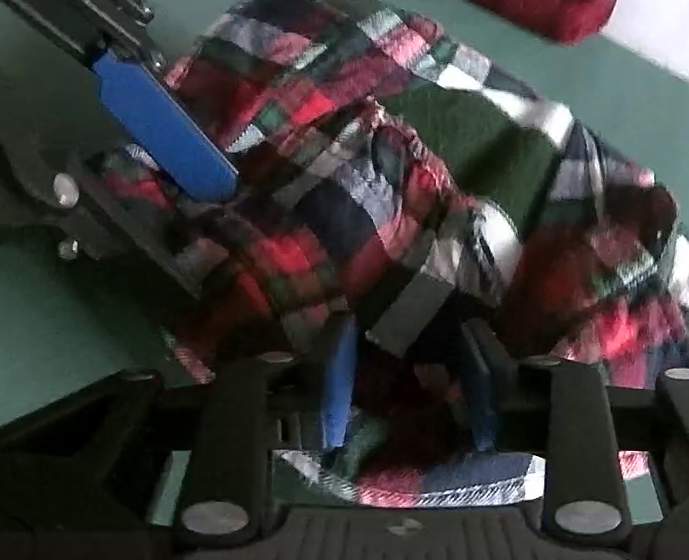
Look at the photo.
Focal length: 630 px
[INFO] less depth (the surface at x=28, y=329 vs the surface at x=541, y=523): surface at x=541, y=523
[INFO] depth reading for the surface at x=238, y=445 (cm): 7.2
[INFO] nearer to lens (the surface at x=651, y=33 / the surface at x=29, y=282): surface at x=29, y=282
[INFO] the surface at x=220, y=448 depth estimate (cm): 7.2
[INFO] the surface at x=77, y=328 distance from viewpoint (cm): 20.6
